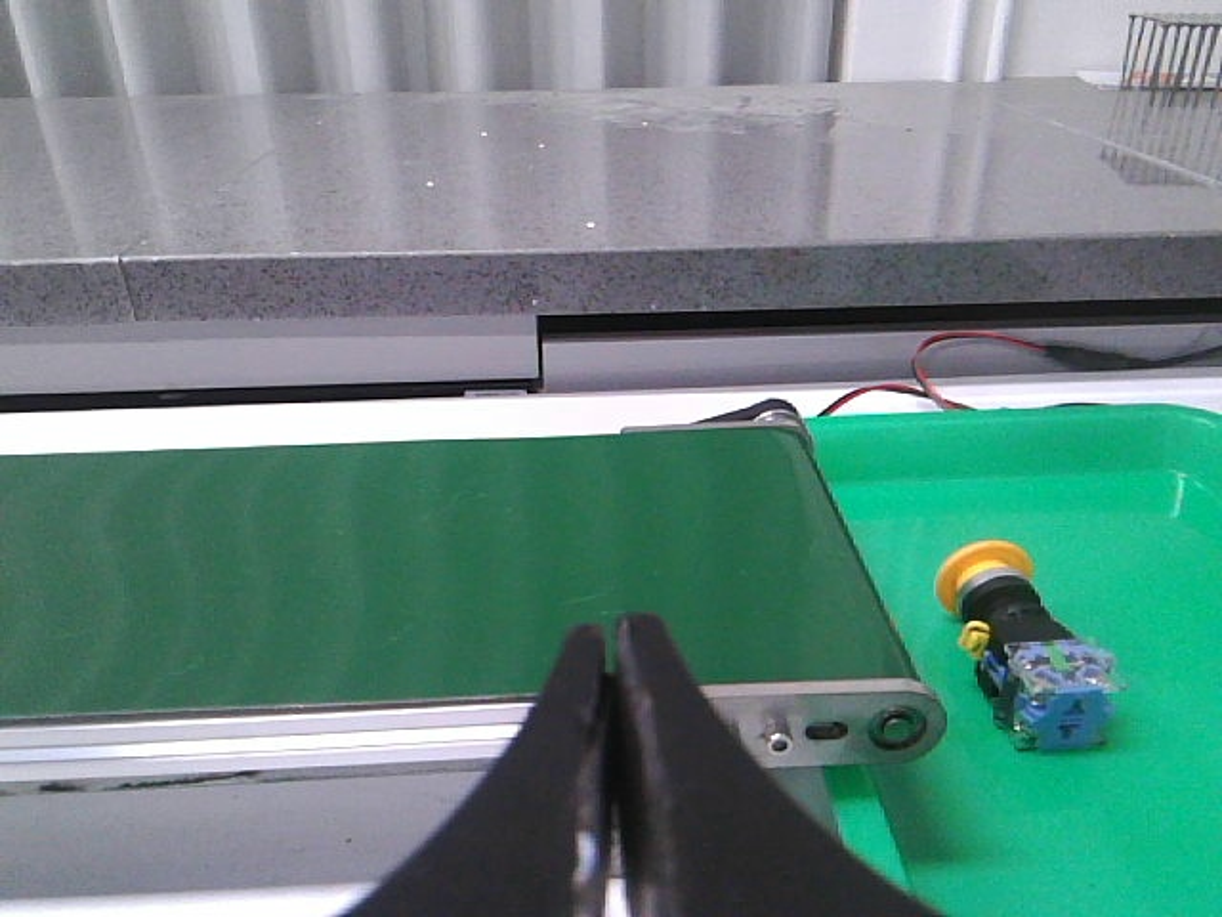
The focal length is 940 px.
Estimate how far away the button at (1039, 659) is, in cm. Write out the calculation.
True size ~ 8.1 cm
Edges: (985, 542), (1080, 748)
Apparent size = sqrt((1080 - 985)**2 + (748 - 542)**2) = 227 px
Distance = focal length * true size / apparent size = 940 * 8.1 / 227 = 33.5 cm
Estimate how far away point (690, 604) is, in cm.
29.2
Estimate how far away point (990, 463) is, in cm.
47.6
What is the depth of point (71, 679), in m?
0.27
